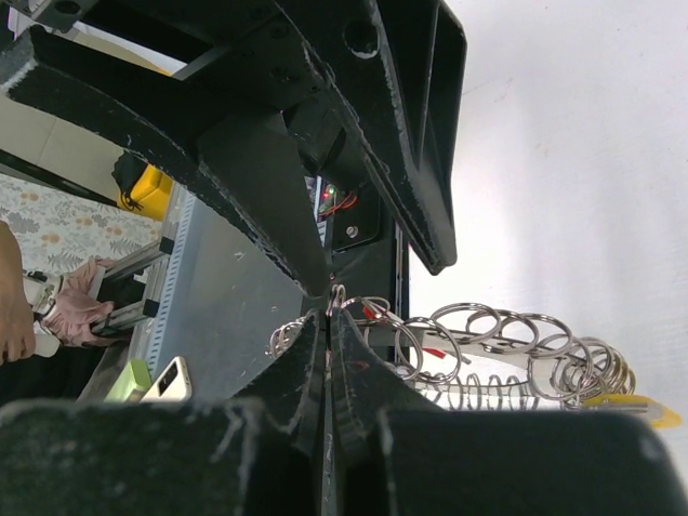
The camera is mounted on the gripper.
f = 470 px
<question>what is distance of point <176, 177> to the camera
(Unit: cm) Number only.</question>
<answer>15.4</answer>
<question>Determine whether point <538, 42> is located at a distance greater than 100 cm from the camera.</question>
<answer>No</answer>
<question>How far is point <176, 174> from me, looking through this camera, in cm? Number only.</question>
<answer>15.3</answer>
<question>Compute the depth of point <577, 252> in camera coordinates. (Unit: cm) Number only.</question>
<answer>36.4</answer>
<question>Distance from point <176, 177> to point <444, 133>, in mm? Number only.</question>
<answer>92</answer>
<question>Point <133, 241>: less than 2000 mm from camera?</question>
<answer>No</answer>
